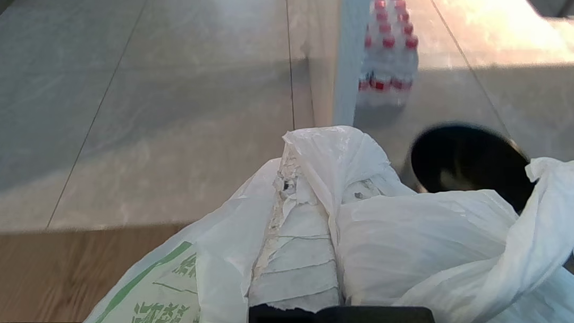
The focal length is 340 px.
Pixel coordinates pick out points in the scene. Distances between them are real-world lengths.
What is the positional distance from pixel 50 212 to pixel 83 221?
0.317ft

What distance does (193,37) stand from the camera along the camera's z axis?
1297 mm

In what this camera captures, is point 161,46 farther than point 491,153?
Yes

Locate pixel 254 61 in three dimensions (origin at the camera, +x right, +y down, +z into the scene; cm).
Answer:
(-11.4, -34.7, 119.8)

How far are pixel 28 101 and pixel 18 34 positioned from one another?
0.445m

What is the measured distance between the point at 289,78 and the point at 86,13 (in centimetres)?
95.2

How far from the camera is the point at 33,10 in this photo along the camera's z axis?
4.760 feet

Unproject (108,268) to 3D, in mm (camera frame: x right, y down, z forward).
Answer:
(-394, 236, 757)

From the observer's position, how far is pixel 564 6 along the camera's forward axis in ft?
4.203

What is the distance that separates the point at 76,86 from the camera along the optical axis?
114.3cm

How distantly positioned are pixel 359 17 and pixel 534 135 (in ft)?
2.633

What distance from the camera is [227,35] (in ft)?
4.269

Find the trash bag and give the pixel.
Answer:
(420, 243)

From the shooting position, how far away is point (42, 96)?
43.96 inches

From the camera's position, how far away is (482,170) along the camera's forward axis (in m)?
0.616

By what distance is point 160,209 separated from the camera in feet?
2.770

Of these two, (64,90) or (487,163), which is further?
(64,90)

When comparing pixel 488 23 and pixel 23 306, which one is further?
pixel 488 23
